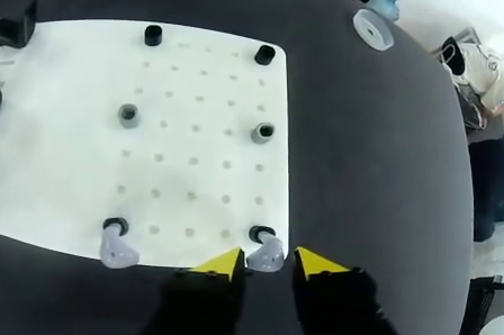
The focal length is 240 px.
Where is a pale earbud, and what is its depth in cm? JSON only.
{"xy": [264, 257], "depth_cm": 10.1}
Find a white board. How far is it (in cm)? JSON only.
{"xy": [201, 174], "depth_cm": 13.0}
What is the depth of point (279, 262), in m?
0.10
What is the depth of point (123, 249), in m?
0.08
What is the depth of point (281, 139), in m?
0.16
